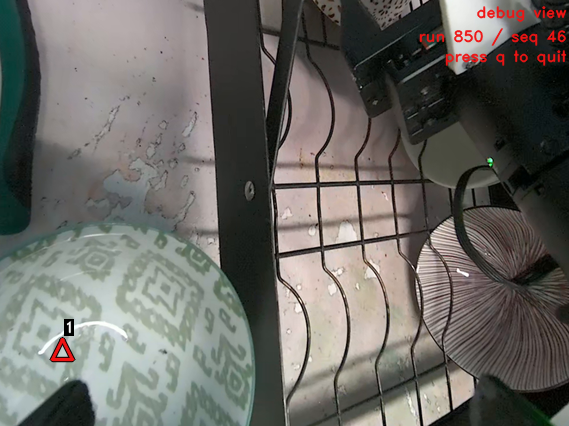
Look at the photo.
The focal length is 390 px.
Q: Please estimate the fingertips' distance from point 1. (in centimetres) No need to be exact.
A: 12
